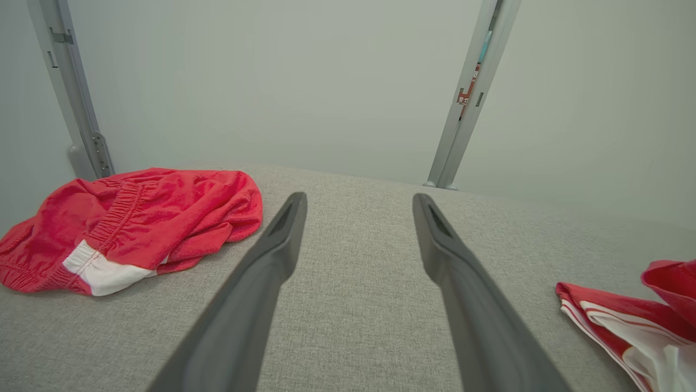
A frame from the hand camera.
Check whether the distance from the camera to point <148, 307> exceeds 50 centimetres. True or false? false
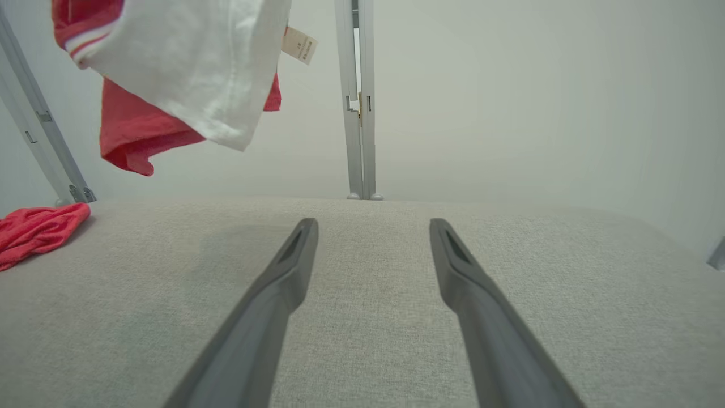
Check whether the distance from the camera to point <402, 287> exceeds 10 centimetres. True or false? true
